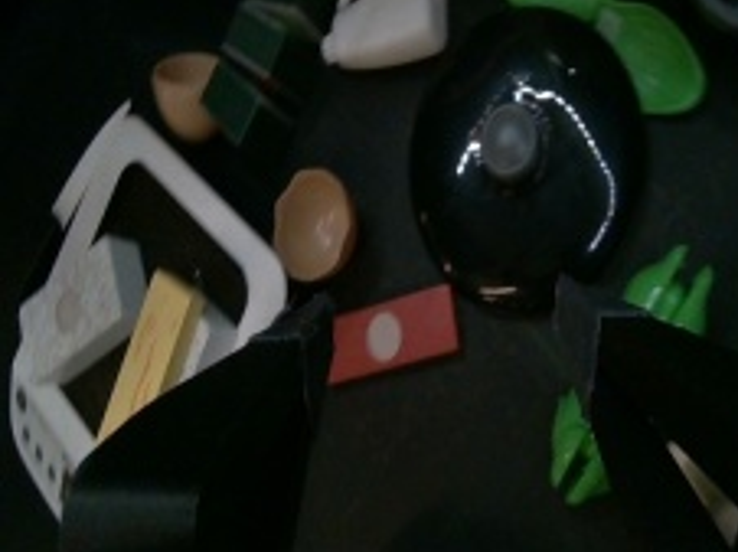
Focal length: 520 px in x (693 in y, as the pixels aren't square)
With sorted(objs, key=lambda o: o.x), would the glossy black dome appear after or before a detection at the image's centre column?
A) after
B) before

A)

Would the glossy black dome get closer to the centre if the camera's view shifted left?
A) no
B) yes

A)

